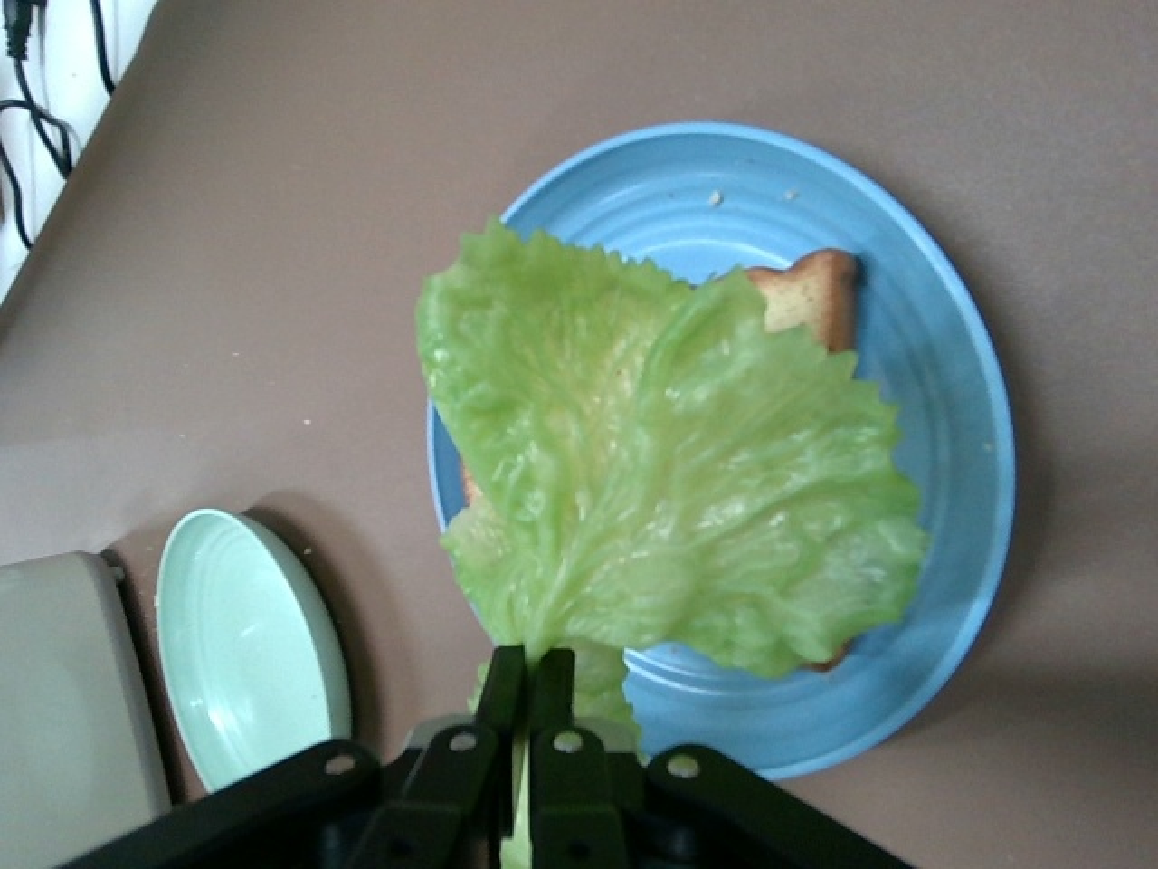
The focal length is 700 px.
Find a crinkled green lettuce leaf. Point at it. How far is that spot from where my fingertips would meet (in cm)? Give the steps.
Where the fingertips would meet: pixel (537, 692), depth: about 16.4 cm
Crinkled green lettuce leaf: pixel (690, 480), depth: about 13.9 cm
Forward = object depth - fingertip depth = 13.9 - 16.4 = -2.5 cm
Right of the fingertips: about 3.2 cm
Down from the fingertips: about -5.1 cm
Straight-line distance = sqrt(forward^2 + right^2 + down^2) = sqrt((-2.5)^2 + 3.2^2 + (-5.1)^2) = 6.5 cm
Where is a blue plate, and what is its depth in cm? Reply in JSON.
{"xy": [701, 200], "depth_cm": 21.0}
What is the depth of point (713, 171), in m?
0.203
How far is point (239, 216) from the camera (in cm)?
39.9
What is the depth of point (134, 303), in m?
0.497
